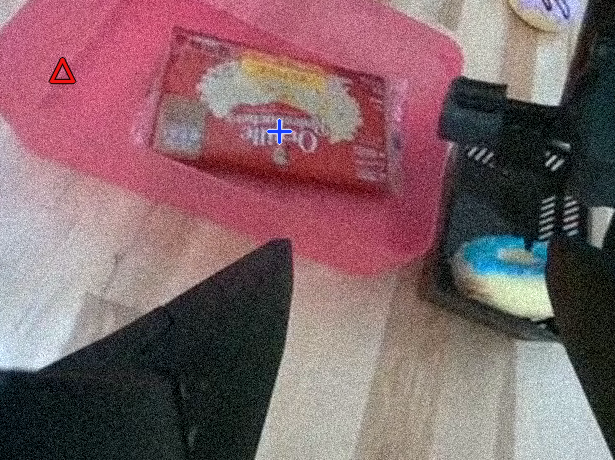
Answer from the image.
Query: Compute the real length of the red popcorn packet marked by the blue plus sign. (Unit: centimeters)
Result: 17.0
